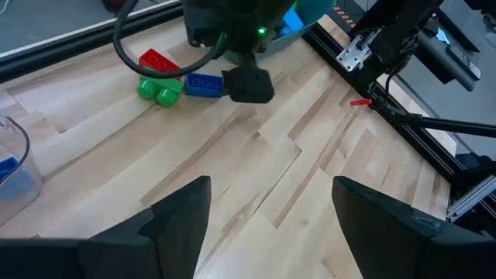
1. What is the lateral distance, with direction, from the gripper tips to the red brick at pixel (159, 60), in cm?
left by 16.0
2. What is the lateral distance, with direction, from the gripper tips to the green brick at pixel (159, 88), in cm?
left by 15.1
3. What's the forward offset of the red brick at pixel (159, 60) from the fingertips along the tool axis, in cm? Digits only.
33.3
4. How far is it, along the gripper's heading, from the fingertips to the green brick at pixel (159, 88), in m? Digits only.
0.293
